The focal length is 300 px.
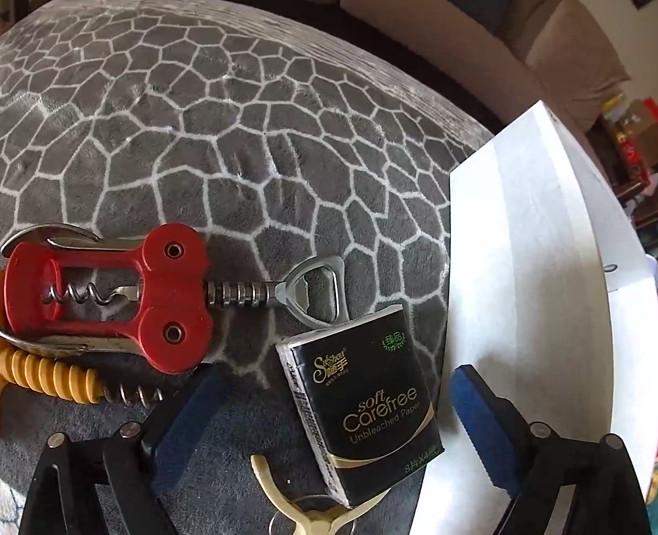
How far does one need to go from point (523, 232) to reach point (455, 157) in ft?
0.42

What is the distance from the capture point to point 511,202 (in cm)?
14.2

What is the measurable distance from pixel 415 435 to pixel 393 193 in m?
0.14

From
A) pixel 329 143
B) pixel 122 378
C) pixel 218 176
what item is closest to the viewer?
pixel 122 378

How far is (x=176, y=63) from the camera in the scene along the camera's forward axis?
146 mm

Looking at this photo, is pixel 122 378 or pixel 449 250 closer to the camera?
pixel 122 378

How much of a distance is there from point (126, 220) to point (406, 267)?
147 millimetres

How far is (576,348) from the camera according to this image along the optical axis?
81mm

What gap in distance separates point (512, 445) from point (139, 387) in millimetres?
127

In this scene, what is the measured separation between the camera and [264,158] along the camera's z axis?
0.15m

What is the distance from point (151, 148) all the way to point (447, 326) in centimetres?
19.1

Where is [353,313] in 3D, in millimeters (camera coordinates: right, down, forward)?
(12, 22, 144)

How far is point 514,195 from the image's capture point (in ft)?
0.46

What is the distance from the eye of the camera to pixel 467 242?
172mm

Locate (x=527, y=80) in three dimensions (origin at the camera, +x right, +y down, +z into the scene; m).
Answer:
(0.625, -0.614, 0.664)

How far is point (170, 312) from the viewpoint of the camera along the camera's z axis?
0.316 ft

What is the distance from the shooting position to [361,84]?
0.21 meters

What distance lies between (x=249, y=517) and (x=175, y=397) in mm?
66

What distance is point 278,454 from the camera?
106mm

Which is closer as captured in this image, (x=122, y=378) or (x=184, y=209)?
(x=122, y=378)

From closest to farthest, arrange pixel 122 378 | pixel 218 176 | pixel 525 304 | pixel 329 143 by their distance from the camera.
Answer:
pixel 122 378
pixel 525 304
pixel 218 176
pixel 329 143

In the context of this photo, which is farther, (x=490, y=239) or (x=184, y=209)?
(x=490, y=239)

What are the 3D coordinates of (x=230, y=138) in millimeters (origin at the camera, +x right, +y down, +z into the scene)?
(-53, -70, 145)
